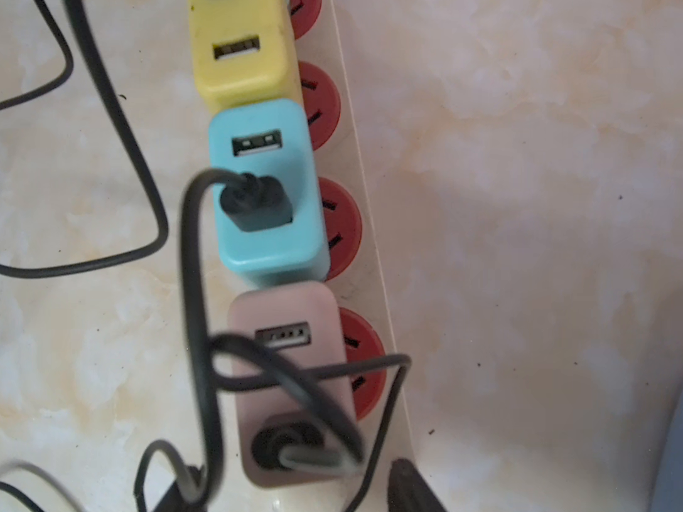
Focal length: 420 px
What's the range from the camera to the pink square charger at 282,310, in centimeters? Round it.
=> 10 centimeters
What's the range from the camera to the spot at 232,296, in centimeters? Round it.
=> 18 centimeters
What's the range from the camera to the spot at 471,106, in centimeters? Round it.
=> 20 centimeters
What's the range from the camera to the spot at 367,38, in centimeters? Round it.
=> 20 centimeters
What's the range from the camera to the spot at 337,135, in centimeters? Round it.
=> 16 centimeters
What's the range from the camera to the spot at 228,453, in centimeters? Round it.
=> 17 centimeters
